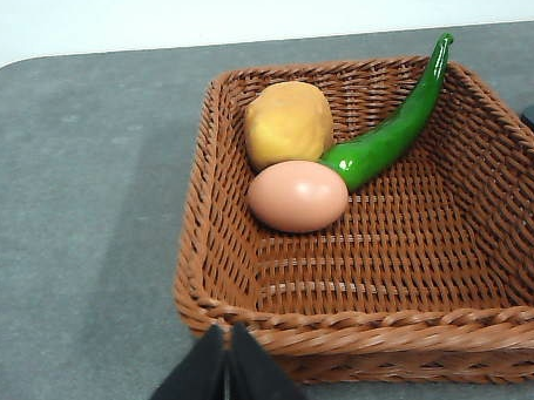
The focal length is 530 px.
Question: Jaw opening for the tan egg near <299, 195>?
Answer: ~0.043 m.

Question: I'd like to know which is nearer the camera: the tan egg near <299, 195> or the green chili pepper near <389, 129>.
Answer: The tan egg.

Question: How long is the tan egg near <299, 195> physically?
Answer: ~0.060 m.

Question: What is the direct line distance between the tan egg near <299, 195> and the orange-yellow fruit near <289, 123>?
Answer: ~0.062 m.

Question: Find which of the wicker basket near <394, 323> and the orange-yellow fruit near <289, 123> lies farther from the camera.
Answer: The orange-yellow fruit.

